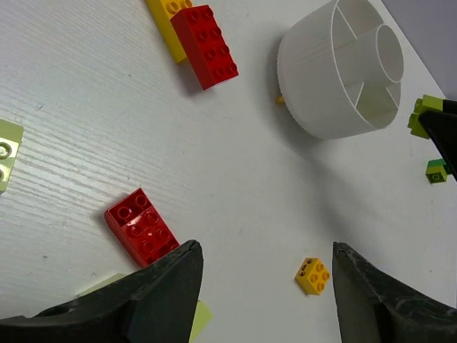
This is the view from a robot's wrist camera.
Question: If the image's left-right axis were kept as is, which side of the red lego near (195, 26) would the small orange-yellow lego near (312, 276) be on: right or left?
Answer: right

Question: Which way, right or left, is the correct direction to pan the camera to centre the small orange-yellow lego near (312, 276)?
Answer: right

